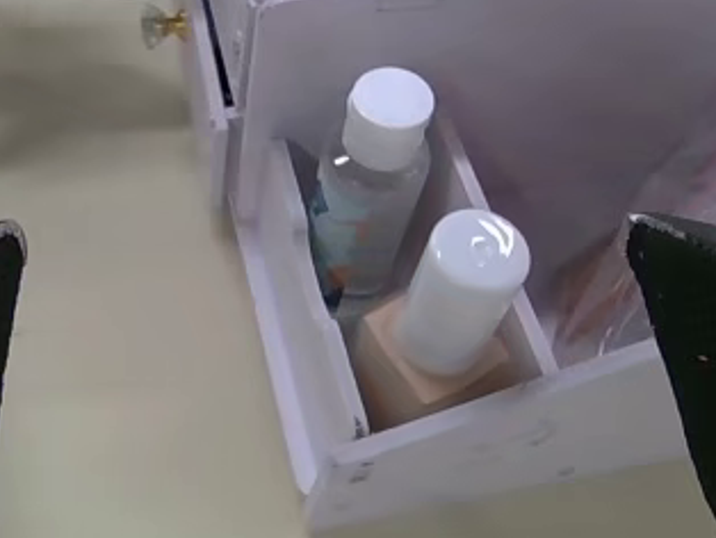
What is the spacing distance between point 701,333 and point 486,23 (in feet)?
0.72

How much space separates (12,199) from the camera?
34.6cm

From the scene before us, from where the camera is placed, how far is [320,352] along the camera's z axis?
279 mm

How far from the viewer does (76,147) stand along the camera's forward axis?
0.36m

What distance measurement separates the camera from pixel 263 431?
32.2 centimetres

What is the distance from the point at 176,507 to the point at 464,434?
10.4cm

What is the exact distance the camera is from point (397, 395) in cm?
26.8

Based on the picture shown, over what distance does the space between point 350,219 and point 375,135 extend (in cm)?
3.3

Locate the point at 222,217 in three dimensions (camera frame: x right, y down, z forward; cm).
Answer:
(-5.5, -2.1, 36.2)

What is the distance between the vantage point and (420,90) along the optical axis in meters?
0.27

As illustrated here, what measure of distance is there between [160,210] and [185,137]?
0.04 m

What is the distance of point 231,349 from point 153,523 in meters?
0.07

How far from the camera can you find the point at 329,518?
0.993ft

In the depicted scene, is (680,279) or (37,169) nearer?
(680,279)

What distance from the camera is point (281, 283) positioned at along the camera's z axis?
312 mm

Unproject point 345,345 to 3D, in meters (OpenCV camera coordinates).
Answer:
(-0.004, 0.024, 0.293)

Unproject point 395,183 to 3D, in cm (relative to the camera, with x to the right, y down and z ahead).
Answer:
(1.1, -2.6, 27.3)

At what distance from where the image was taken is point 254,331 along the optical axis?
34.1 centimetres

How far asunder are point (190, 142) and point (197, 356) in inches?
3.82
